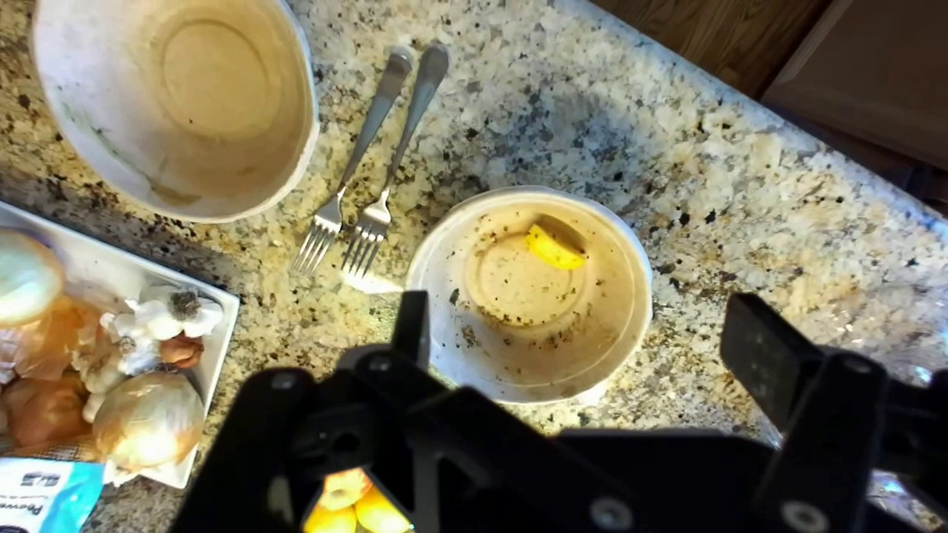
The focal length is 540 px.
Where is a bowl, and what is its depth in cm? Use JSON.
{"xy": [538, 324], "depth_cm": 51.5}
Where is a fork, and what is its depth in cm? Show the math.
Position in the image: (373, 223)
Edges: (354, 275), (440, 44)
Apparent size = sqrt((440 - 354)^2 + (275 - 44)^2) = 246 px
Real size: about 21.2 cm
Depth = focal length * real size / apparent size = 540 * 21.2 / 246 = 46.5 cm
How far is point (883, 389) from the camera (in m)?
0.107
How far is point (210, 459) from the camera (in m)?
0.087
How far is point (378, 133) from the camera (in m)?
0.451
